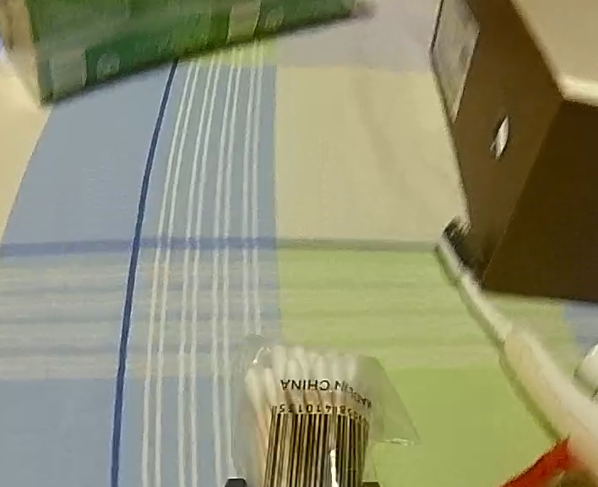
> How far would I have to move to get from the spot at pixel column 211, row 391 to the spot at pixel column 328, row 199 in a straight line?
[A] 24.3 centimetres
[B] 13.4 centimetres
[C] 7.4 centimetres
[B] 13.4 centimetres
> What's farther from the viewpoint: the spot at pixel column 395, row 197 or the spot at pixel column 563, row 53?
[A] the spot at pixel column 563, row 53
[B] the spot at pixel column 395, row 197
[A] the spot at pixel column 563, row 53
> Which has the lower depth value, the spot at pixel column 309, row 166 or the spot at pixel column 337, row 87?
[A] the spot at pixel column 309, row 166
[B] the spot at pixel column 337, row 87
[A] the spot at pixel column 309, row 166
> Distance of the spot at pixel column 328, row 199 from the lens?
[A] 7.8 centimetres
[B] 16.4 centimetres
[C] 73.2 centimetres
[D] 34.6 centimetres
[D] 34.6 centimetres
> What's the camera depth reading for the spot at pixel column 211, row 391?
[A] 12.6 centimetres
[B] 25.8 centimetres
[B] 25.8 centimetres
